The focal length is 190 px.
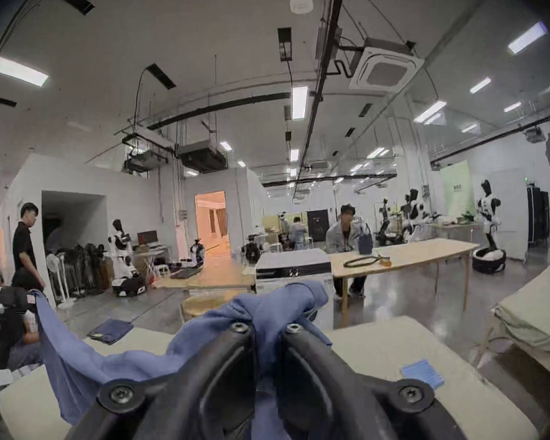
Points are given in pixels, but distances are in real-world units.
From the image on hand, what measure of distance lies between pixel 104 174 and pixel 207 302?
4.719 meters

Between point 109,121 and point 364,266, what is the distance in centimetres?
799.4

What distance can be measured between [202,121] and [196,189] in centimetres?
264.7

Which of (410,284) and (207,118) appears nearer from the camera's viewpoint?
(410,284)

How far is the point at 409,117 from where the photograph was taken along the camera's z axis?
17.028 feet

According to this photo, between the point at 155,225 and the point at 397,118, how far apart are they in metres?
8.910

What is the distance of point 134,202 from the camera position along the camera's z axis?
476.8 centimetres

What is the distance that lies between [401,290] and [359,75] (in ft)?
11.040

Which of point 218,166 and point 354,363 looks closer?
point 354,363

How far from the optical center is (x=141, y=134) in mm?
3326

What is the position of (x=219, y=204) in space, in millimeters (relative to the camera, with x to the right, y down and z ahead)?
(-1968, -564, 6756)

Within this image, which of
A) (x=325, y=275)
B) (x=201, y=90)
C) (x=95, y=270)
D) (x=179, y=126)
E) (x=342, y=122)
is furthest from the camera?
(x=342, y=122)

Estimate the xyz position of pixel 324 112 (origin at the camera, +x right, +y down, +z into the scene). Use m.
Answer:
(2.016, -4.300, 6.941)

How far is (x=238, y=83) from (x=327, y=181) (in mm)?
5400

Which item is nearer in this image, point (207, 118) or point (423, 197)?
point (423, 197)

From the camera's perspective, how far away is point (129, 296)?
9.508ft

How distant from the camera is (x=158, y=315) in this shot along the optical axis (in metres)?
2.237

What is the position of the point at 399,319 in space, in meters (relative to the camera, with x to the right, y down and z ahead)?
(0.712, 0.543, 0.855)

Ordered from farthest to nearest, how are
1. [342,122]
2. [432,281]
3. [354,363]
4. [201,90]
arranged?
[342,122] → [201,90] → [432,281] → [354,363]

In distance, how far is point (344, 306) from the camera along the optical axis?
1.427 m

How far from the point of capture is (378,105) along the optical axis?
240.87 inches

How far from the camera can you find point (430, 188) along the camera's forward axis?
16.593 feet

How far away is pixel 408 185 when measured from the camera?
5452 millimetres
